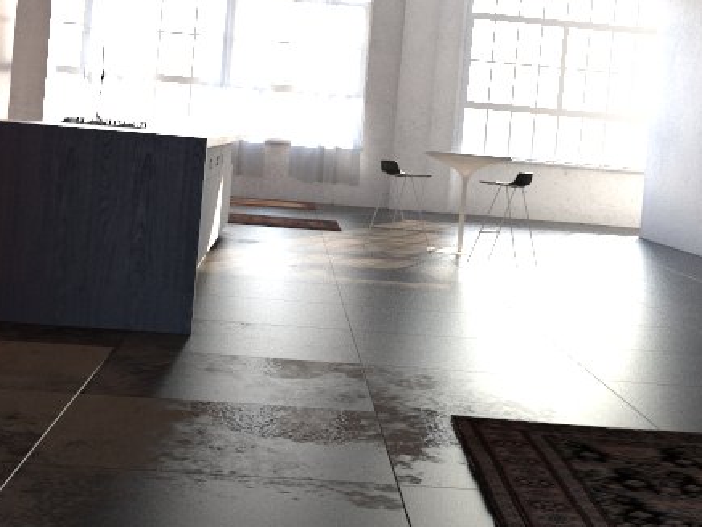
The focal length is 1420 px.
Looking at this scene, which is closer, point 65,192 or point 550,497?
point 550,497

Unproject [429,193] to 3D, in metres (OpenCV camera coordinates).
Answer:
(1.16, -1.03, 20.79)

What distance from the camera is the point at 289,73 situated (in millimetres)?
20655

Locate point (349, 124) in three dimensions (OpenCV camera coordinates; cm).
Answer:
(-2, -201, 2053)

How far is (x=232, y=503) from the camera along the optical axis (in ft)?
13.1

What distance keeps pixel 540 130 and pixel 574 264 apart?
8.12m

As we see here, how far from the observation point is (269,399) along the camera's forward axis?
18.1ft

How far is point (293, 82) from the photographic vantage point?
67.8 ft

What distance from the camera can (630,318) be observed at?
9.13 meters

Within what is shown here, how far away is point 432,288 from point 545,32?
11.7 meters

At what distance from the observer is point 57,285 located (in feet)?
22.9

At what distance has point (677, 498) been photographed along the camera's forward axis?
4.32 m

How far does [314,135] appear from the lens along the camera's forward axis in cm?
2044

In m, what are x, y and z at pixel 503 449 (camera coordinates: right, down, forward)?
(0.52, 0.62, 4.84)

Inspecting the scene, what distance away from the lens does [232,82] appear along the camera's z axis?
808 inches

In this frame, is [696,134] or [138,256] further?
[696,134]

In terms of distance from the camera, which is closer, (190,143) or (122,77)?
(190,143)

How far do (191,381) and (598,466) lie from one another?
6.00 ft

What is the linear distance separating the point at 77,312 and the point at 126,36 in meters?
13.9

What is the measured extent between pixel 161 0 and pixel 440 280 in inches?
435

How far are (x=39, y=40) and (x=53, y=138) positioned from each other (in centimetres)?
1111

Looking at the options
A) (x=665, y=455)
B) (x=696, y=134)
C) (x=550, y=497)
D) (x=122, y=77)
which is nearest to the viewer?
(x=550, y=497)

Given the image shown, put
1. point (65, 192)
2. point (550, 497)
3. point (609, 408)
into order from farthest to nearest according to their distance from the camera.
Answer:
point (65, 192) > point (609, 408) > point (550, 497)
